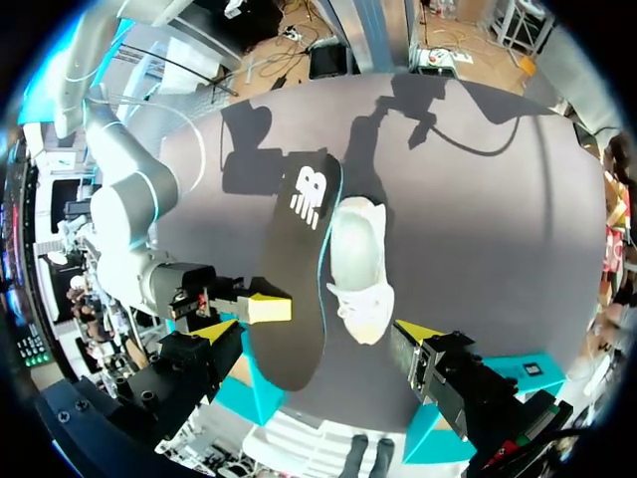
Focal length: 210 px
(1) Is it the case that the surface at [222, 152] lies farther from the camera than the surface at [303, 347]?
Solution: Yes.
(2) Is it the case that the surface at [158, 335] lies farther from the camera than the surface at [224, 355]?
Solution: Yes.
(3) Is it the case that the surface at [371, 117] lies farther from the camera than the surface at [300, 167]?
Solution: Yes.
(4) Tell me how far into the scene the surface at [397, 306] sits, measured from the camera. Report lengths in mm. Tell me briefly.
Solution: Its depth is about 402 mm.
(5) The surface at [397, 306] to the surface at [303, 347], how far? Report lengths in mm. Tell me briefly.
Solution: Best guess: 278 mm.
(6) how far away is the surface at [371, 117] from the surface at [224, 355]
Report lengths in mm. Tell me briefly.
Solution: My estimate is 466 mm.
(7) Could you work out the distance between the surface at [158, 335] and the surface at [222, 152]? Report lengths in mm. Tell me briefly.
Solution: They're about 2886 mm apart.
